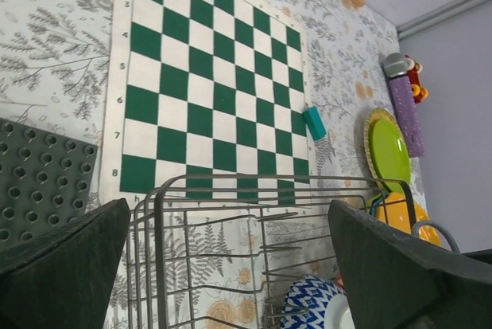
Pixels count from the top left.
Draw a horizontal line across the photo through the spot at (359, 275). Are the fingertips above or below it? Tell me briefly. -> In the photo, the fingertips are above the spot at (359, 275).
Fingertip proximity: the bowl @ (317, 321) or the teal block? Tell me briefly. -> Pretty sure it's the bowl.
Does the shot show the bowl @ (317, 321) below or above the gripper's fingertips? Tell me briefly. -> The bowl @ (317, 321) appears below the gripper's fingertips in the shot.
